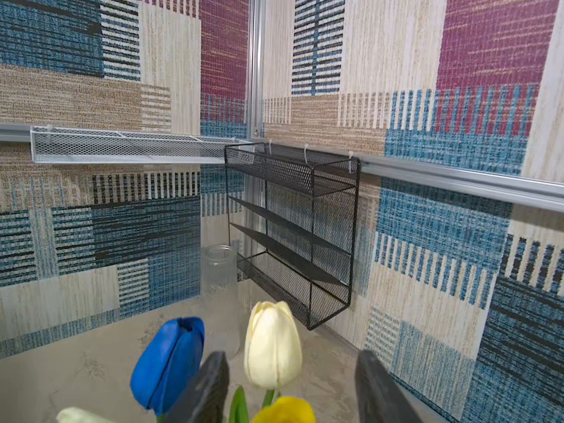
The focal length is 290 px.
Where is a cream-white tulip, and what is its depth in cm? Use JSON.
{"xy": [271, 338], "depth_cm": 16.5}
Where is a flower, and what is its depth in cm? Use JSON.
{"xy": [169, 361], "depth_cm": 14.4}
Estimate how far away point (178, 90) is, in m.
0.708
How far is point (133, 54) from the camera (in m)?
0.631
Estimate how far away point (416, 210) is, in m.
0.519
